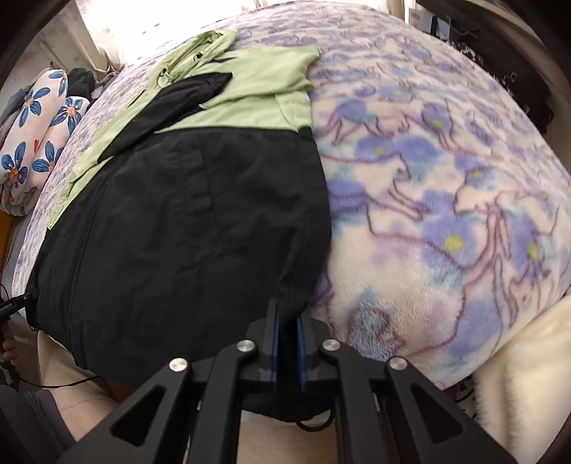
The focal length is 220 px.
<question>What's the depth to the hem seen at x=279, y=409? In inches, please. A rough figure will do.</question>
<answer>4</answer>
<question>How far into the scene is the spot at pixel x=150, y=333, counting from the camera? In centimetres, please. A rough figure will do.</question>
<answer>13</answer>
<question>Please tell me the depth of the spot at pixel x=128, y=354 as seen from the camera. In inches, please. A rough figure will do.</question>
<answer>5</answer>
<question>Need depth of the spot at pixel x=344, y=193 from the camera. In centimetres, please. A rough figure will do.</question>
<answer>16</answer>
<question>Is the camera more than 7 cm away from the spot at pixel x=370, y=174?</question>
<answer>Yep</answer>
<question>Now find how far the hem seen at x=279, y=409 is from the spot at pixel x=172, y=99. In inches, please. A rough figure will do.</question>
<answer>17</answer>
